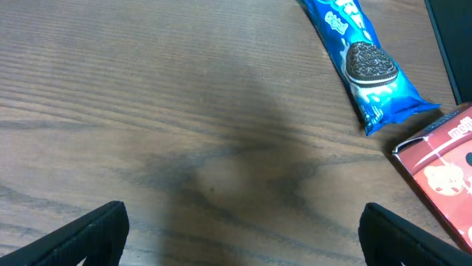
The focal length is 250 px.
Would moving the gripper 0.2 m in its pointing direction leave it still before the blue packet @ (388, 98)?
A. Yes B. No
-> B
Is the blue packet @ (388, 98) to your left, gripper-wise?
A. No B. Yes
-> A
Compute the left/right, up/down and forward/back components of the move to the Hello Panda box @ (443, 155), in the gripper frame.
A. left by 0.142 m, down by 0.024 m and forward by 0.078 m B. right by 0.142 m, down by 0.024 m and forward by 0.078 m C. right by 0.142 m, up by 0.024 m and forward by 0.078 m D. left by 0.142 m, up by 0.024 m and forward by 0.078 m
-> B
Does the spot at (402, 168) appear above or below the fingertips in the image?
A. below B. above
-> B
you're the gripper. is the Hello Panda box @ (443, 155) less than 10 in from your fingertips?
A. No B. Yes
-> B
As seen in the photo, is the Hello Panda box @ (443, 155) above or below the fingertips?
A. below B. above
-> B
